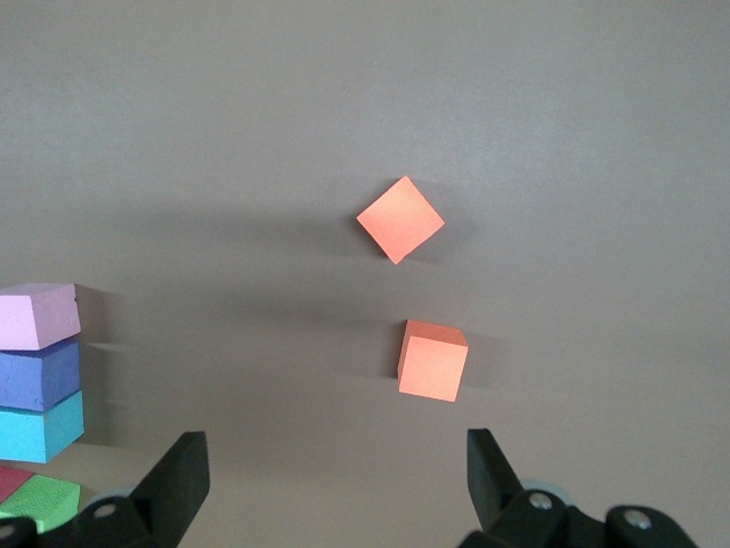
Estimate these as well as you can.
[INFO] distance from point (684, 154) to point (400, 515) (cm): 52.0
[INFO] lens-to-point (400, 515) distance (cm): 54.9
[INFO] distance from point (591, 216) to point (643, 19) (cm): 19.2
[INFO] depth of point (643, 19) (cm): 42.5
